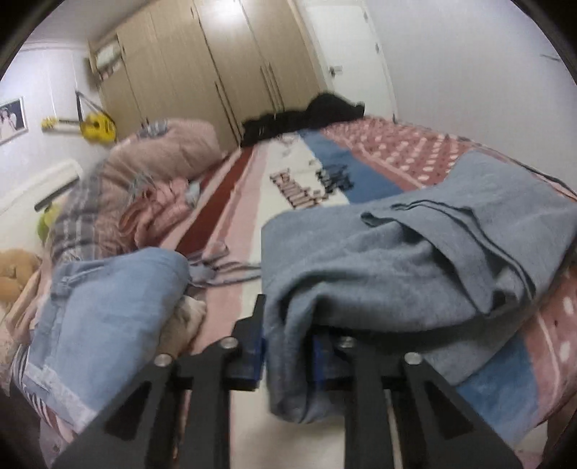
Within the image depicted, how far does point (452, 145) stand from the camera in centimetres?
35.4

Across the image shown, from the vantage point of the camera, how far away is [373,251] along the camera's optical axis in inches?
4.16

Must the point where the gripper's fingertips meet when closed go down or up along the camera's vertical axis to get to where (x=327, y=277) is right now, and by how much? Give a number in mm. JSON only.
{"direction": "up", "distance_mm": 20}

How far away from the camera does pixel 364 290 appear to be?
0.087 m

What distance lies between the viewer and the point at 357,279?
0.091 metres

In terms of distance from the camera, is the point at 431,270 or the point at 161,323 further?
the point at 161,323

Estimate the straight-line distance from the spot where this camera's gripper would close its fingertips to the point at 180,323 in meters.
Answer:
0.108

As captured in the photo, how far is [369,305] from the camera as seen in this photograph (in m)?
0.082

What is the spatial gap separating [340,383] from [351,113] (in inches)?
40.99

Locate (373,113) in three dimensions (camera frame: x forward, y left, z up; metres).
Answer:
(2.313, -1.109, 1.658)

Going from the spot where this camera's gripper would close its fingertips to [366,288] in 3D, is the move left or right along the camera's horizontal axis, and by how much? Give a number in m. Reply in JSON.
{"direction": "right", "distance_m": 0.034}

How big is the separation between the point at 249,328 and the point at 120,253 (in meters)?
0.540

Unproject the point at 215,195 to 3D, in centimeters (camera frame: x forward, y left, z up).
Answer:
(53.1, 18.0, 12.0)

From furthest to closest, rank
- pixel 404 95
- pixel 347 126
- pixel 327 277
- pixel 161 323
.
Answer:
pixel 404 95 → pixel 347 126 → pixel 161 323 → pixel 327 277

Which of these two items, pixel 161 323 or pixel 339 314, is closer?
pixel 339 314

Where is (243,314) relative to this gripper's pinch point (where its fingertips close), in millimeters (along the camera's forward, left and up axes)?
(59, 38, -29)

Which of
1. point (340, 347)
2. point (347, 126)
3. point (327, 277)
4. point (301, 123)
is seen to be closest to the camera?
point (340, 347)

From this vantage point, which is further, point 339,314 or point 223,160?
point 223,160

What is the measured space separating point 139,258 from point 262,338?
0.169m

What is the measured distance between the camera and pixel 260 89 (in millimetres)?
1624

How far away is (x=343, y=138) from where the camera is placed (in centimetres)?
62.9

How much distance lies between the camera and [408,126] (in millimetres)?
599

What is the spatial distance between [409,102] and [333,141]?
7.465ft

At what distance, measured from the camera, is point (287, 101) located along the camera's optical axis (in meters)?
1.719

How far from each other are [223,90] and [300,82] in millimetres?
695

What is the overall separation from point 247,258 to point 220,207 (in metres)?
0.226

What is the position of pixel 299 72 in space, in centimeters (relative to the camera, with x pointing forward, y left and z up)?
(156.1, -11.7, 154.4)
